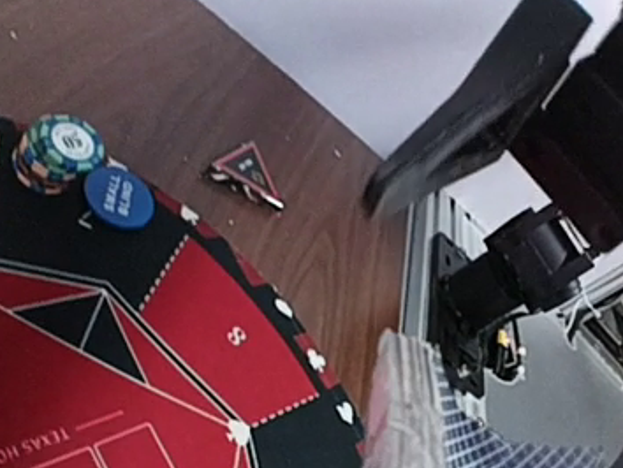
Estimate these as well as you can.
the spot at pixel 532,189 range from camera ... 72.7 cm
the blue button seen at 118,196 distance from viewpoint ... 35.7 cm
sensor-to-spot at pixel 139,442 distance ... 27.2 cm
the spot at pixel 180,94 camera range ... 47.8 cm
